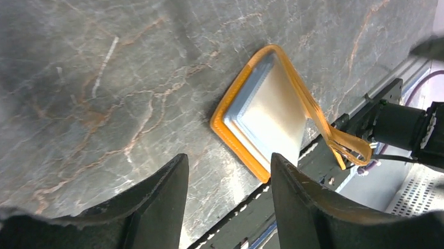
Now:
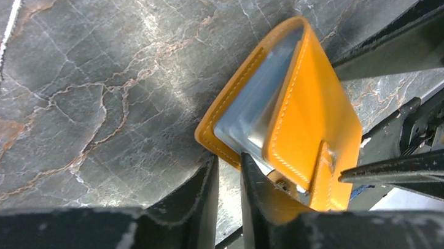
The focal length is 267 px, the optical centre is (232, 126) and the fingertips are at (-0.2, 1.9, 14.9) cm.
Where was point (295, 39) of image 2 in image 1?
[270, 58]
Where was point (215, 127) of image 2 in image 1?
[224, 117]
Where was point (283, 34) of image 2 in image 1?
[261, 57]
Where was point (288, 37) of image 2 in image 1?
[265, 58]
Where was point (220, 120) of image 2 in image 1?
[226, 113]
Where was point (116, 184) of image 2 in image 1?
[151, 165]
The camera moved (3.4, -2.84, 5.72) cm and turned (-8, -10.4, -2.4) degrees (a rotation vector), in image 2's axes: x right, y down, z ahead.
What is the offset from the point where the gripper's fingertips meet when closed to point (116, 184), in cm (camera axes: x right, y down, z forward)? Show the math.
Same point in image 1: (151, 165)
Lens distortion: small
With the camera's turn undone = (151, 165) rotated by (8, 10.4, 2.4) degrees = (202, 124)
Disparity in x = 202 - 116 = 86 px
Pixels from centre = 202 - 232 = -30 px
Depth = (focal length · move right - pixels from centre · move ahead) / disparity = (267 · 3.4 - (-30) · 5.72) / 86 = (907.8 - (-171.6)) / 86 = 1079.4 / 86 = 12.6 cm
Right of the camera = (x - centre x) · depth / focal length = (116 - 232) · 12.6 / 267 = -5.5 cm
Down from the camera = (y - centre y) · depth / focal length = (184 - 126) · 12.6 / 267 = 2.7 cm
From the fingertips = (right, down, depth) - fingertips = (-5.5, 2.7, 12.6) - (-0.2, 1.9, 14.9) = (-5.3, 0.8, -2.3) cm
Between the fingers? no
